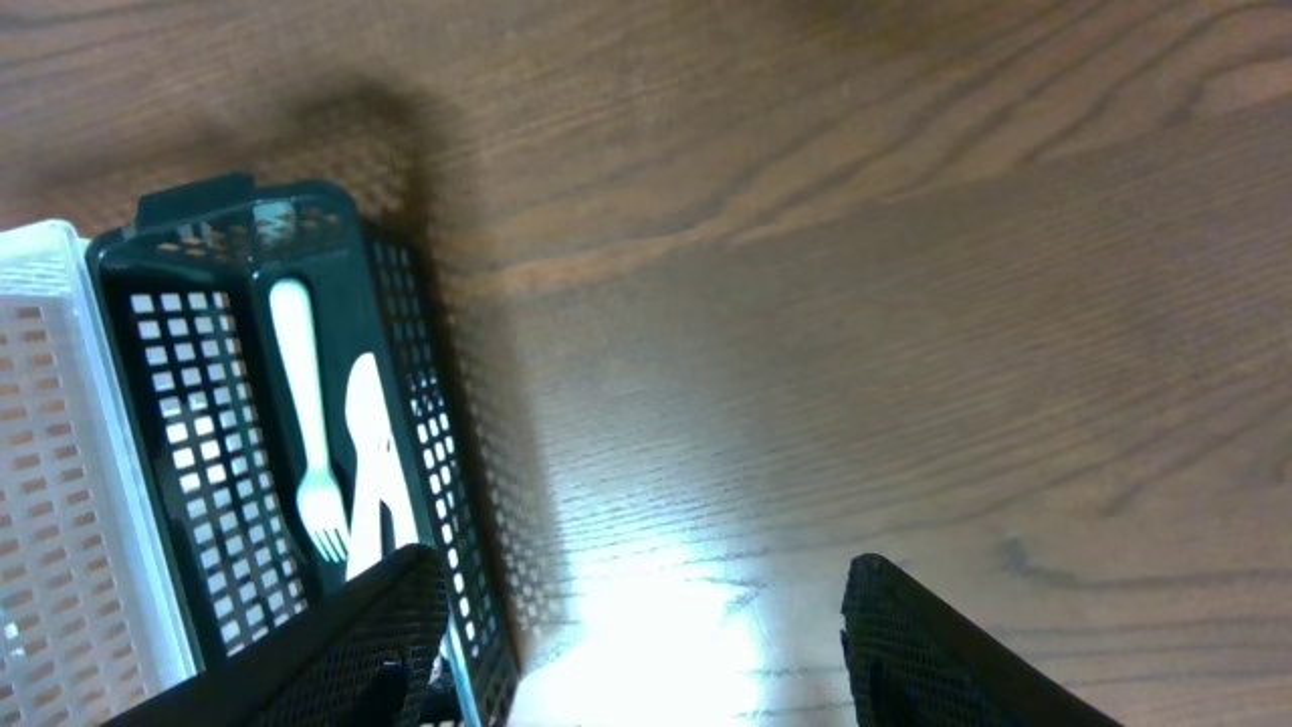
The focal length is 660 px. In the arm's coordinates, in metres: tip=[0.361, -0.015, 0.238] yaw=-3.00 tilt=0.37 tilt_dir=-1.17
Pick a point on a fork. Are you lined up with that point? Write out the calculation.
Fork: at (319, 505)
Where the gripper would land: (690, 393)
Offset right in the image ≈ -0.200 m
Offset up in the image ≈ -0.063 m
Image right, in the arm's axes = (cos(yaw), sin(yaw)) = (cos(-3.00), sin(-3.00)) = (-0.990, -0.141)
Image up, in the arm's axes = (-sin(yaw), cos(yaw)) = (0.141, -0.990)
Move = offset right · image right + offset up · image up = -0.200 · (-0.990, -0.141) + (-0.063) · (0.141, -0.990) = (0.189, 0.091) m
Target = tip + move = (0.361, -0.015) + (0.189, 0.091) = (0.550, 0.076) m
Length of the move = √(0.189² + 0.091²) = 0.210 m
Lined up (within 0.02 m)? 0.210 ≥ 0.02, so no
